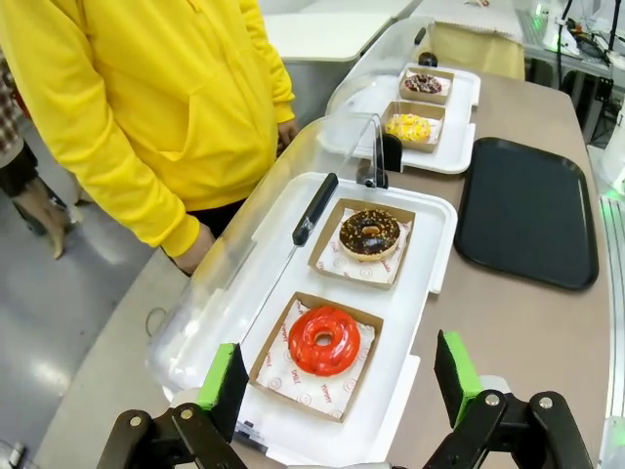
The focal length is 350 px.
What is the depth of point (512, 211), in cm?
56.3
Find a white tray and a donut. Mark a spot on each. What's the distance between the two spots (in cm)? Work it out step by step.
White tray: pixel (450, 158), depth ≈ 65.9 cm
Donut: pixel (317, 359), depth ≈ 41.1 cm
Gap across the image ≈ 40.8 cm
Depth gap = 65.9 - 41.1 = 24.8 cm
Distance = √(gap across the image² + depth gap²) = √(40.8² + 24.8²) = 47.7 cm
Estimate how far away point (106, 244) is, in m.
1.92
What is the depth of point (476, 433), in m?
0.08
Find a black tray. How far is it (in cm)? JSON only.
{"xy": [525, 225], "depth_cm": 54.0}
